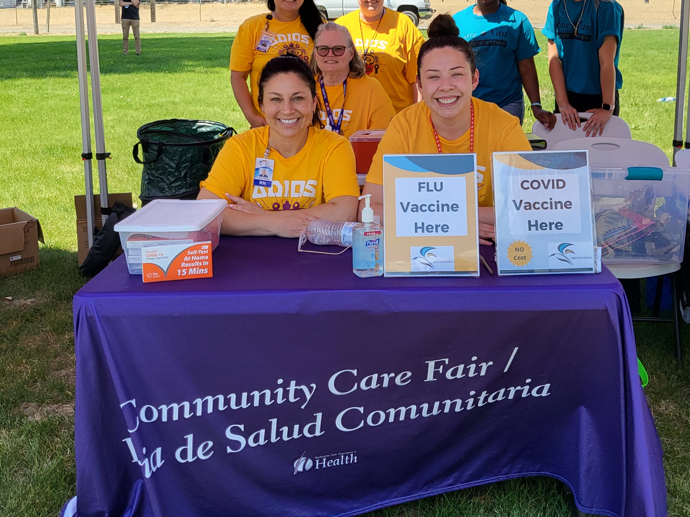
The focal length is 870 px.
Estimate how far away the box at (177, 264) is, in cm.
200.5
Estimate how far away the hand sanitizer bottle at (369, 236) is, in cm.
200.1
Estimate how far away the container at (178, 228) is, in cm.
214.0
